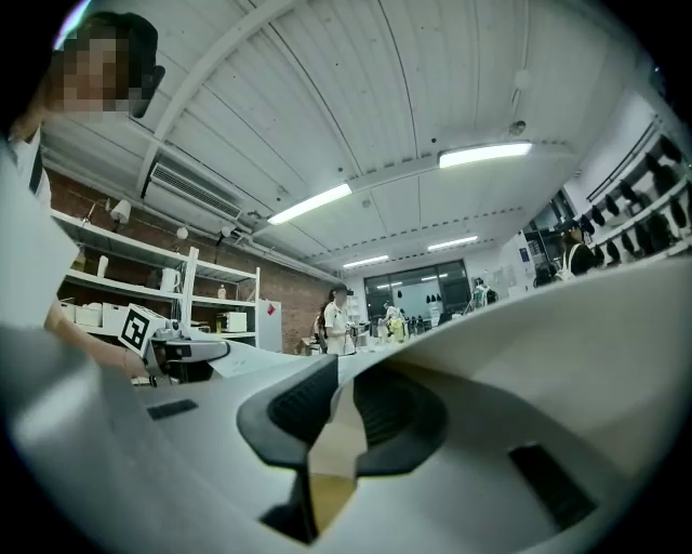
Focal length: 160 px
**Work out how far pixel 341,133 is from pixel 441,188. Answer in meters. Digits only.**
1.758

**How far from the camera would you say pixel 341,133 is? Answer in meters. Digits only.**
1.358

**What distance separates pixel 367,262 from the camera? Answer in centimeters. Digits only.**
444.8

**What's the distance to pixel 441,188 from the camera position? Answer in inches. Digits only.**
85.7

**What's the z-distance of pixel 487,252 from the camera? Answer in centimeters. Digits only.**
381.6

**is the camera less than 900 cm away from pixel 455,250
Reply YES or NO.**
YES.

